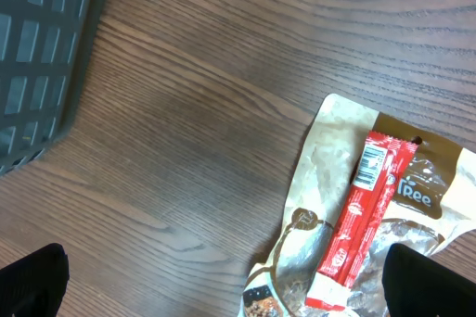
Should the end effector go left or right so it's aligned with the red stick pack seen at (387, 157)? Tell me briefly.
Answer:
Right, judging by the image.
To get my fingers lined up with the snack bag seen at (443, 205), which way and how far do I move sideways (mm)? Tell me briefly.
Answer:
Maybe 171 mm to the right.
Teleop check — nudging the hand 200 mm forward, would it still be short of the red stick pack? Write 1 for yes and 0 for no.
Answer:
0
Determine the axial distance between the fingertips and the snack bag seen at (443, 205). In mm, please. Tell me briefly.
Answer:
Around 118 mm forward.
